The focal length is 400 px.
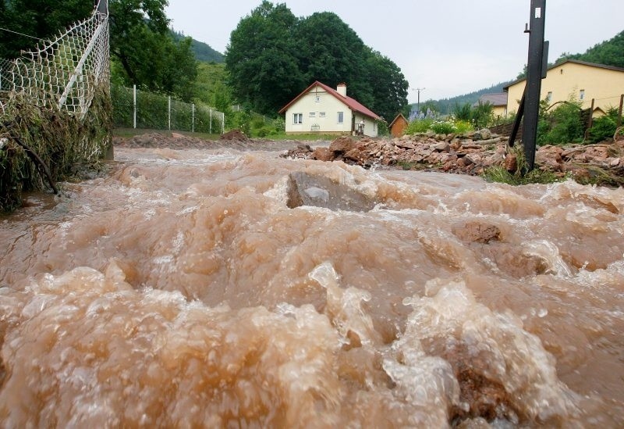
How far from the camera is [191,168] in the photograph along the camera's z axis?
6.06m

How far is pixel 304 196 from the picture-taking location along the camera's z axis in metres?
4.28

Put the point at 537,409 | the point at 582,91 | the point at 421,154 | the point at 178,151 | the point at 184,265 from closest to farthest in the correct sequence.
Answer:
1. the point at 537,409
2. the point at 184,265
3. the point at 421,154
4. the point at 178,151
5. the point at 582,91

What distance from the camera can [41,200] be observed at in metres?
3.94

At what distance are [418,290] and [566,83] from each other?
34.1 metres

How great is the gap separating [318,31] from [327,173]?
53630 mm

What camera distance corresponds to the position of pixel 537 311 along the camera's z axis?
83.0 inches

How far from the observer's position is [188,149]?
1281cm

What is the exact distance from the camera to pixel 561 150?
7266mm

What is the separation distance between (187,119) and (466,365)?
2006 cm

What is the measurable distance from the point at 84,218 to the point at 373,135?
4386 cm

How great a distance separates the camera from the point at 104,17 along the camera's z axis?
257 inches

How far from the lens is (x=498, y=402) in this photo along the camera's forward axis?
159 cm

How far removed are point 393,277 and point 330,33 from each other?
188 ft

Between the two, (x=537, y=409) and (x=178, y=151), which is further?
(x=178, y=151)

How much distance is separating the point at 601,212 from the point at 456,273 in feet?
6.91

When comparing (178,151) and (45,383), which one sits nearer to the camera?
(45,383)

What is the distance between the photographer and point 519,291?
2.31 metres

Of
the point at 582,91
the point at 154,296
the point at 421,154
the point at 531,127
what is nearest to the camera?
the point at 154,296

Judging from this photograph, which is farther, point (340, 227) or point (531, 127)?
point (531, 127)

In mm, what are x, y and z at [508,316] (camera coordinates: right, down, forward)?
(1007, 523, 2045)

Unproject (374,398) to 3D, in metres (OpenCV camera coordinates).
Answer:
(0.25, 0.73, 1.60)

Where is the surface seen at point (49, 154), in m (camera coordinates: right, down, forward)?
(-2.92, -0.67, 4.45)
